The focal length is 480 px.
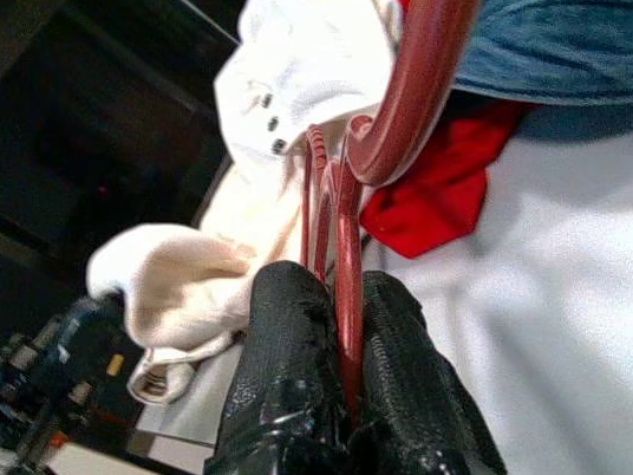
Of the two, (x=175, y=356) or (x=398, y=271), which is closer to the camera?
(x=398, y=271)

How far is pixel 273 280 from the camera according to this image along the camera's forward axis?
0.262 ft

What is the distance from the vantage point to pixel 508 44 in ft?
0.627

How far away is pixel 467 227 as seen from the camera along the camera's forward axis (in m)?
0.239

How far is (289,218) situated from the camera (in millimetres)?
295

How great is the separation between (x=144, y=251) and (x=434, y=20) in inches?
9.23

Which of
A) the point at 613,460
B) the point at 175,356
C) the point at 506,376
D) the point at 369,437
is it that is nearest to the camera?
the point at 369,437

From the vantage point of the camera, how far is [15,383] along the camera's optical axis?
0.254m

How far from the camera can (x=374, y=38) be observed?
258 millimetres

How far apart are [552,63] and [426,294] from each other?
115mm

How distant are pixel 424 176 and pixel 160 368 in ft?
1.282

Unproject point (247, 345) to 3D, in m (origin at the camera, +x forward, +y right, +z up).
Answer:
(0.068, -0.010, -0.016)

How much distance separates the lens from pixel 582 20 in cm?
17.3

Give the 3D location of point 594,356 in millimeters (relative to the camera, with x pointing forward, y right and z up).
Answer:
(154, 89, -38)

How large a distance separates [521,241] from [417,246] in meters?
0.065

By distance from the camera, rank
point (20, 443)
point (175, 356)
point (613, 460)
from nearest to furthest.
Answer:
point (613, 460), point (20, 443), point (175, 356)

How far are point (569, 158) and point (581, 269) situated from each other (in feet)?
0.192

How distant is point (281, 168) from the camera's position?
0.987 feet

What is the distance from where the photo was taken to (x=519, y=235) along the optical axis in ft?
0.686

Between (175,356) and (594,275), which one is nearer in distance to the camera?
(594,275)

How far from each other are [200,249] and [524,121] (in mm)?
190

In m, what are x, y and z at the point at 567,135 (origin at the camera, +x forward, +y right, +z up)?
(0.216, 0.112, 0.045)

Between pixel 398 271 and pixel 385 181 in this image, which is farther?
pixel 398 271
